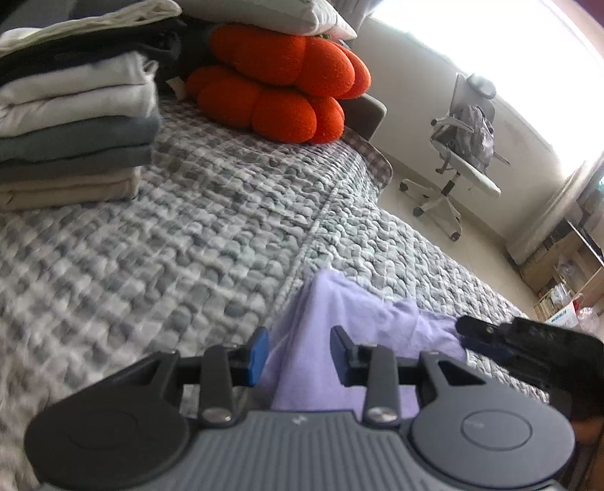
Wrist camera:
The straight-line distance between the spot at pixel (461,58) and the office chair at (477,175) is 1.12 m.
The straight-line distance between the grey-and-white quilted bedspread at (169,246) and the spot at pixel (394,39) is 2.32 m.
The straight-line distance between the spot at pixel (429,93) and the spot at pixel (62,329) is 2.44 m.
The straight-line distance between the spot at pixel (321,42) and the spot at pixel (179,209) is 0.44 m.
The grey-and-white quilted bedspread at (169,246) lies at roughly 0.25 m from the camera.
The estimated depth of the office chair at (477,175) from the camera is 1.37 m.
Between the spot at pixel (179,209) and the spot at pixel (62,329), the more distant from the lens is the spot at pixel (179,209).
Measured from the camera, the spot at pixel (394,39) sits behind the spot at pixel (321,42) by 1.13 m.
